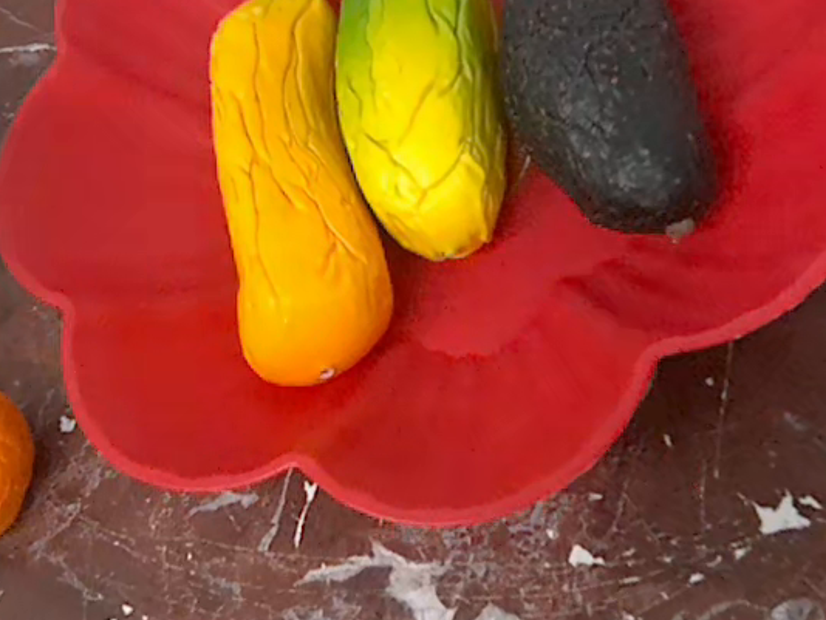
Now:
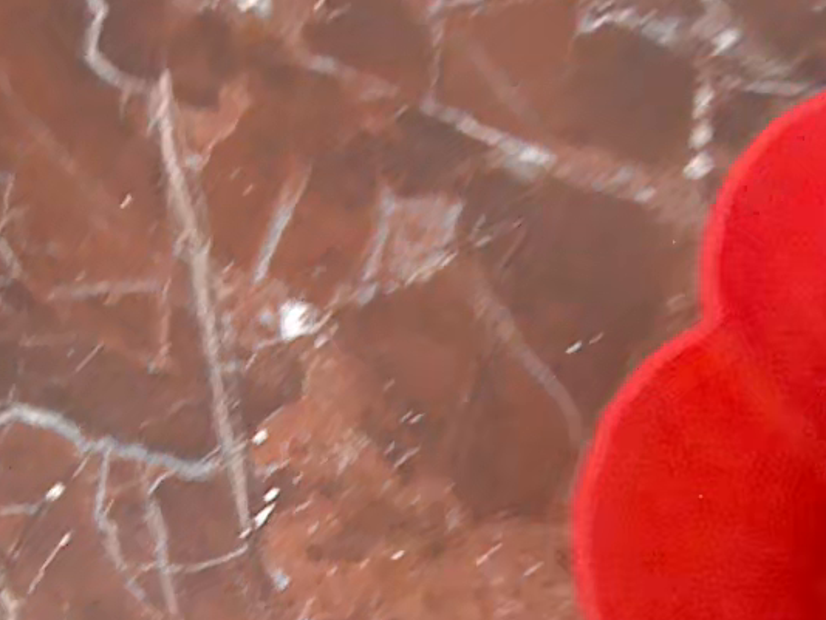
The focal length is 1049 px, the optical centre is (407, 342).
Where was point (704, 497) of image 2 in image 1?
[105, 172]
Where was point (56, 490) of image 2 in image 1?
out of view
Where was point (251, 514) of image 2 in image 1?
out of view
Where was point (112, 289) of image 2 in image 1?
out of view
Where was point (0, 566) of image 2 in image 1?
out of view
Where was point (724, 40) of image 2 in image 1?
out of view
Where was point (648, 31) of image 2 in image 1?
out of view
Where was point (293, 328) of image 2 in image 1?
out of view
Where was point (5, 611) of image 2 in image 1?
out of view
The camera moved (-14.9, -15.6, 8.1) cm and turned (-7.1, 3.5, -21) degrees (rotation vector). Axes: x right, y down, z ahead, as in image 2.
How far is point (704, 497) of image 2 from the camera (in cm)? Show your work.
In image 1: (105, 172)
Lens distortion: small, but non-square pixels can throw off triangulation
Depth ≈ 23.4 cm
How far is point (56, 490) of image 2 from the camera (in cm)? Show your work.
In image 1: out of view, so can't triangulate
Depth ≈ 28.8 cm
